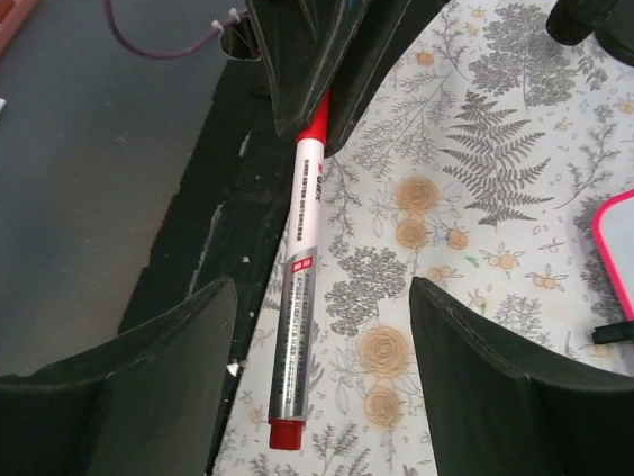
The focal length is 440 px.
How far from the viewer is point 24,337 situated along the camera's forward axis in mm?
405

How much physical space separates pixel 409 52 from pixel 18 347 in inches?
19.23

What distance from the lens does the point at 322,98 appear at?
0.513 ft

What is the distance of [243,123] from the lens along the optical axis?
0.48 metres

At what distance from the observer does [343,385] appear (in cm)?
34.3

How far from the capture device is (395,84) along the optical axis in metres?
0.47

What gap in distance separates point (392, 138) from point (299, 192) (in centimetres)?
31.3

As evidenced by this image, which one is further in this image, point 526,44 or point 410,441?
point 526,44

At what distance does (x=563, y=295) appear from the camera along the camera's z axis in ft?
1.14

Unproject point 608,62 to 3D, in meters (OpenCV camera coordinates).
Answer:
(0.300, -0.181, 0.441)

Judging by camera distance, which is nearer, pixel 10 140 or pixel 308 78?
pixel 308 78

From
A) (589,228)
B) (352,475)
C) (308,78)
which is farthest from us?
(589,228)

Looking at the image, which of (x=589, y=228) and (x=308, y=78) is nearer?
(x=308, y=78)

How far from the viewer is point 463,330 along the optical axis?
0.10 m

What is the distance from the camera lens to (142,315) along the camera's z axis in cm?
39.3

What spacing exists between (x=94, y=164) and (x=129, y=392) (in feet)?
1.55

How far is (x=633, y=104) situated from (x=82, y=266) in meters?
0.56

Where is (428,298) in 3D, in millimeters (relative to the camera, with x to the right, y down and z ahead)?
(31, 17, 123)

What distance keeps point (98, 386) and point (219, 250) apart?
355 millimetres

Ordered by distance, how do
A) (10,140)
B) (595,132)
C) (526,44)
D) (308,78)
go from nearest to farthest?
(308,78) → (595,132) → (526,44) → (10,140)

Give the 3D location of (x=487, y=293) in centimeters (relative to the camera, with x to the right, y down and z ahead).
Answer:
(13.9, 4.5, 35.7)

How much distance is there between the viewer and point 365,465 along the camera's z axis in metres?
0.32

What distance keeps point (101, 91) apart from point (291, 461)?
18.38 inches
